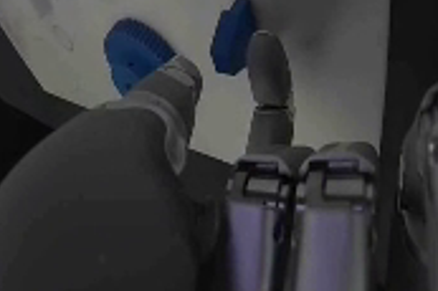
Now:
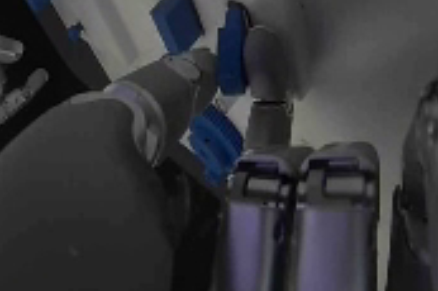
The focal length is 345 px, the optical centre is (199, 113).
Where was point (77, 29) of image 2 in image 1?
out of view
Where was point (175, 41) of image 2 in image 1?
out of view
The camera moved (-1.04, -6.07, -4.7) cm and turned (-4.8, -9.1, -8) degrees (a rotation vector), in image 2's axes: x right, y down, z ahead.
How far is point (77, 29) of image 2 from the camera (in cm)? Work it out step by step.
In image 1: out of view, so can't triangulate
Estimated depth: about 33.2 cm
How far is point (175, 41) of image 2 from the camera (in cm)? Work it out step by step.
In image 1: out of view, so can't triangulate
Estimated depth: about 16.4 cm
